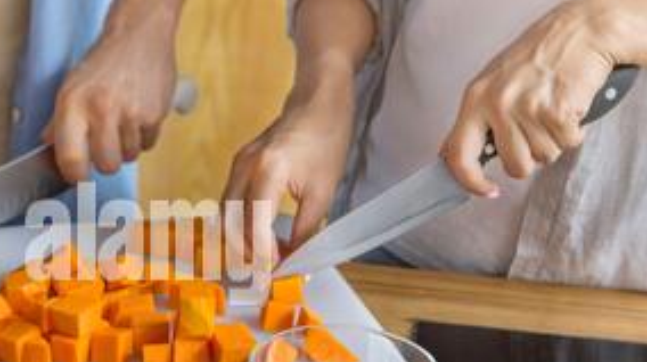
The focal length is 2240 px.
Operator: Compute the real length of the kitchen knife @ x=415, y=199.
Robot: 0.29 m
